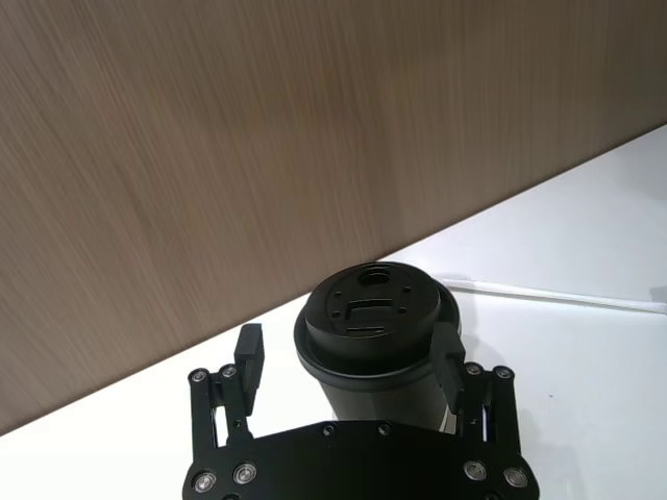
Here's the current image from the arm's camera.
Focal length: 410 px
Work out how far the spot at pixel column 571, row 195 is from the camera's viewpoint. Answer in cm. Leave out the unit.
48.1

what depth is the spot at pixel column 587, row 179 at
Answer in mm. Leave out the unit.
503

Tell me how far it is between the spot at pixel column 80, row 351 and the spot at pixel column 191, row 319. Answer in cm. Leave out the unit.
9.3

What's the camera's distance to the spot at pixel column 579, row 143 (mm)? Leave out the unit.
528

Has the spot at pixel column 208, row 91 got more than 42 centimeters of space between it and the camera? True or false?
False.

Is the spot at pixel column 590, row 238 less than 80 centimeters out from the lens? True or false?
True.

